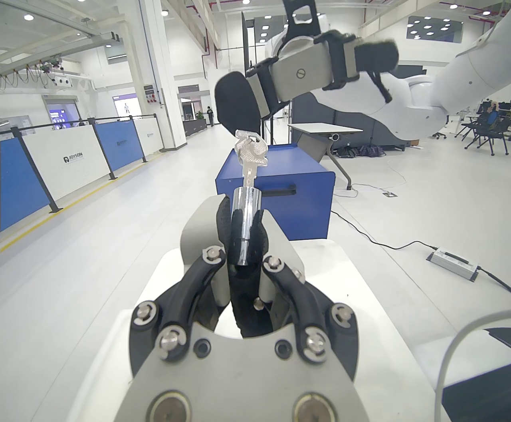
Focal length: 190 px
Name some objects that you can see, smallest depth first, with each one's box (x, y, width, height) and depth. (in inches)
1. white folding table: [67, 239, 367, 183]; 11.5 in
2. blue metal box: [216, 144, 119, 96]; 25.2 in
3. white folding table: [288, 123, 75, 67]; 99.8 in
4. white barrier panel: [24, 125, 85, 75]; 113.5 in
5. blue barrier panel: [95, 120, 48, 51]; 160.0 in
6. white barrier panel: [134, 117, 29, 39]; 202.5 in

